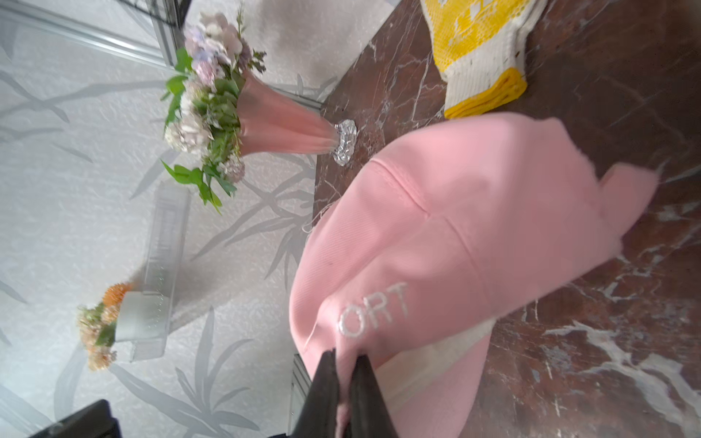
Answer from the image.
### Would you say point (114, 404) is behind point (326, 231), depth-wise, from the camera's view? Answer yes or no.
Yes.

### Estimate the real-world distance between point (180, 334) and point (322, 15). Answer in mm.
Approximately 771 mm.

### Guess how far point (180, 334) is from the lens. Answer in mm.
Approximately 638 mm.

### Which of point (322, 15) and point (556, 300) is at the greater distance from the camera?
Point (322, 15).

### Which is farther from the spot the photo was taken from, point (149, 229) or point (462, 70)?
Point (149, 229).

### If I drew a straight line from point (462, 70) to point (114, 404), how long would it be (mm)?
Approximately 919 mm.

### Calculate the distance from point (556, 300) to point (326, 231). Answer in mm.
Approximately 183 mm.

